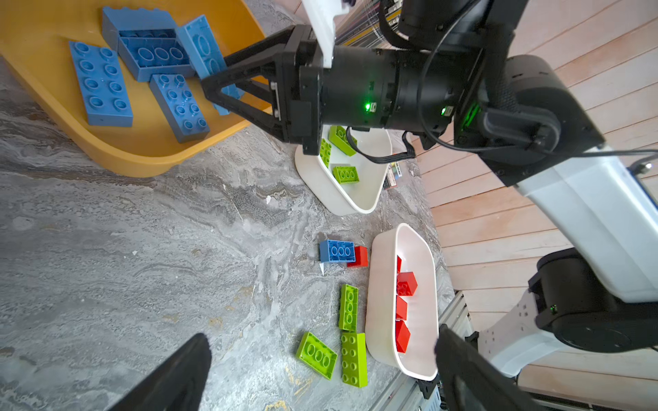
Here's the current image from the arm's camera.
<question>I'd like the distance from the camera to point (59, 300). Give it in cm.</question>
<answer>17.6</answer>
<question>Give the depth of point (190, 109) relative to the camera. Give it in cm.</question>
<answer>25.8</answer>
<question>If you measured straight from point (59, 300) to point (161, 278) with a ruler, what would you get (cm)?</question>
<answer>6.6</answer>
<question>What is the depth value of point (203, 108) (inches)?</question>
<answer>11.4</answer>
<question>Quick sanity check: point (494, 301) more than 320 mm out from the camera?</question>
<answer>Yes.</answer>
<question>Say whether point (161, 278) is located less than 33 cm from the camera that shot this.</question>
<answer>Yes.</answer>
